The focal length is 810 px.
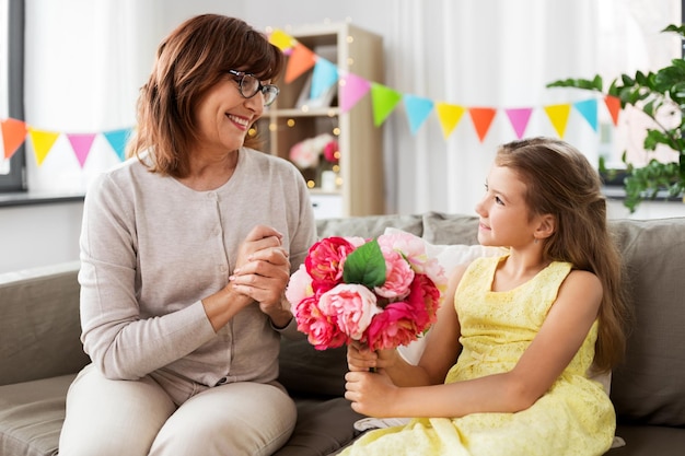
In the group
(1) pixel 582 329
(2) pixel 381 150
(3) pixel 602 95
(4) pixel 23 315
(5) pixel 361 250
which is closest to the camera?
(5) pixel 361 250

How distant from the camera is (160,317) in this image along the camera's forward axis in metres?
1.71

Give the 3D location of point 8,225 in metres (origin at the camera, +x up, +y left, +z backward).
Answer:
(0.01, 1.40, -3.41)

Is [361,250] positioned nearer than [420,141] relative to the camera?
Yes

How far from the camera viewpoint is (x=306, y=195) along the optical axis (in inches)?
76.2

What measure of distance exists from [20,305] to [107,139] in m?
1.78

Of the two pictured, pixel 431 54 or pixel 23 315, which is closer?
pixel 23 315

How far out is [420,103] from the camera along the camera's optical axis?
4031 millimetres

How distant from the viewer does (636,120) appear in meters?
3.67

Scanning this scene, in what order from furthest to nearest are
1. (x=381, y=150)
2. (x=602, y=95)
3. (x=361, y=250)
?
(x=381, y=150)
(x=602, y=95)
(x=361, y=250)

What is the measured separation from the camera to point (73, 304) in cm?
220

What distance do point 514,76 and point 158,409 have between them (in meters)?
2.71

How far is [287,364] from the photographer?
213 cm

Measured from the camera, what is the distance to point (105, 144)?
3.91m

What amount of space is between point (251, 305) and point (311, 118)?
2.73m

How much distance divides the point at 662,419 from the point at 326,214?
2511mm

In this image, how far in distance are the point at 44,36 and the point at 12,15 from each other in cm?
16

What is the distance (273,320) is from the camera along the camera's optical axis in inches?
71.8

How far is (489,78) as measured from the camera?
3938 millimetres

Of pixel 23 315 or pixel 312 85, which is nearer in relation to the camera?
pixel 23 315

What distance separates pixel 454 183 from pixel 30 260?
200 cm

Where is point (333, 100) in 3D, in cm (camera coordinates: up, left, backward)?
(66, 5, -421)

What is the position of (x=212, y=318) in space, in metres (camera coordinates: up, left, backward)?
(-0.19, 0.27, -1.67)
